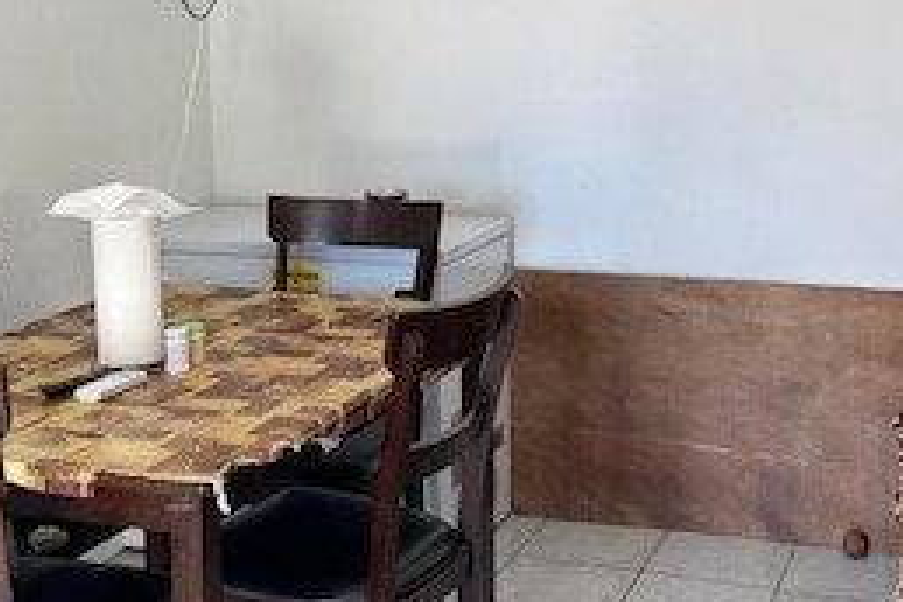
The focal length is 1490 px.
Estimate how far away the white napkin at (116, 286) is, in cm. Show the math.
Endpoints: (118, 181), (118, 369)
Actual size ≈ 32.9 cm
Size in pixels = 369 − 181 = 188 px
Distance = focal length × actual size ÷ size in pixels = 1490 × 32.9 ÷ 188 = 260.8 cm
